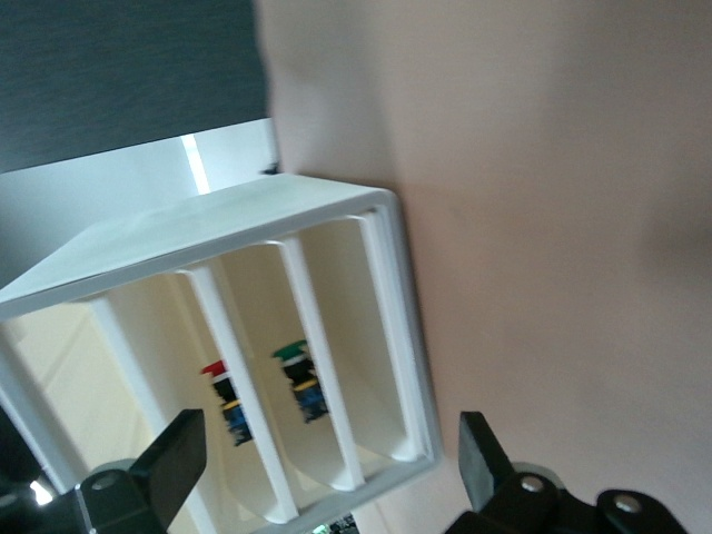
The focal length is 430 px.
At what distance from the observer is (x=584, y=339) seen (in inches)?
7.76

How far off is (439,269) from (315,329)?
0.11 m

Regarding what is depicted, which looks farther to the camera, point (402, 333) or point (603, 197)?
point (402, 333)

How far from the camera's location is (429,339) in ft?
1.20

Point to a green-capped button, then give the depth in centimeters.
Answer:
(302, 377), 42.8 centimeters

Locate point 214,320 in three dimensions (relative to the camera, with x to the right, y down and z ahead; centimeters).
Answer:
(-10.3, 3.5, 30.5)

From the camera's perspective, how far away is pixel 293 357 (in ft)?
1.42

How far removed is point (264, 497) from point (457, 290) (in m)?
0.27

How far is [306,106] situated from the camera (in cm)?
50.4

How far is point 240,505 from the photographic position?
392mm

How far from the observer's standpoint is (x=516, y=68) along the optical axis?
0.19m

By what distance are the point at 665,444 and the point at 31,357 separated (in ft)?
1.22

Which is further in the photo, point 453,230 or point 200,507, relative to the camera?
point 200,507

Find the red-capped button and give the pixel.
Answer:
(223, 393)

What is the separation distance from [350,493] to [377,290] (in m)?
0.19

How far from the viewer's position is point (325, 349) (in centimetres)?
35.4

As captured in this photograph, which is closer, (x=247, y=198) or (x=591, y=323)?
(x=591, y=323)

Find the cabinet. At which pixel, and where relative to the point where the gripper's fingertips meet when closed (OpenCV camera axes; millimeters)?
[278,217], offset (-47, -101, 144)

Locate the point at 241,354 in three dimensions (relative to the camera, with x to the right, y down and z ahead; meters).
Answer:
(-0.087, 0.061, 0.318)

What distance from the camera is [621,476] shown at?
0.658ft
